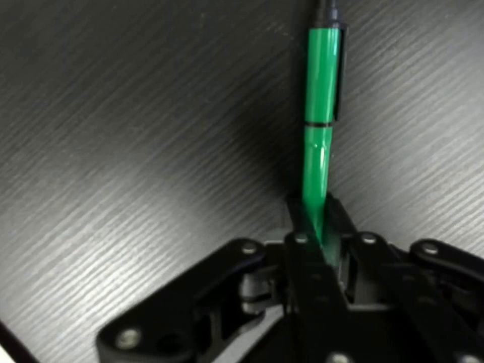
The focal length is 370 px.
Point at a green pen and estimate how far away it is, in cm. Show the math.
Pixel: (325, 54)
Endpoints: (304, 120), (333, 121)
Apparent size = √((333 − 304)² + (121 − 120)²) = 29 px
Actual size ≈ 1.2 cm
Distance = focal length × actual size / apparent size = 370 × 1.2 / 29 = 15.3 cm
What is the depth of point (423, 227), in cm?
17.6
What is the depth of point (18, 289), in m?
0.18
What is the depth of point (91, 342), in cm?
18.8
